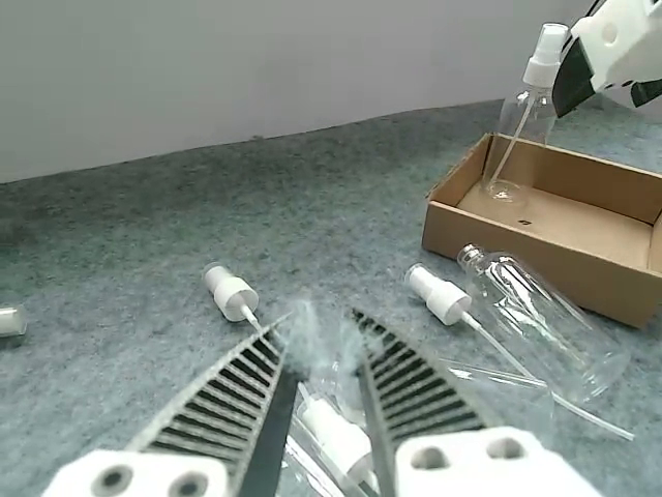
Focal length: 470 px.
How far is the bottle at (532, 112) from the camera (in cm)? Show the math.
True size ≈ 4.1 cm
Opposite edges: (504, 103), (555, 120)
Size in pixels = √((555 - 504)² + (120 - 103)²) = 54 px
Depth = focal length × true size / size in pixels = 470 × 4.1 / 54 = 35.7 cm
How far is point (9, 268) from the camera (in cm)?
31.7
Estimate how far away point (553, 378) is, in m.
0.261
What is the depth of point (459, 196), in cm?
39.8
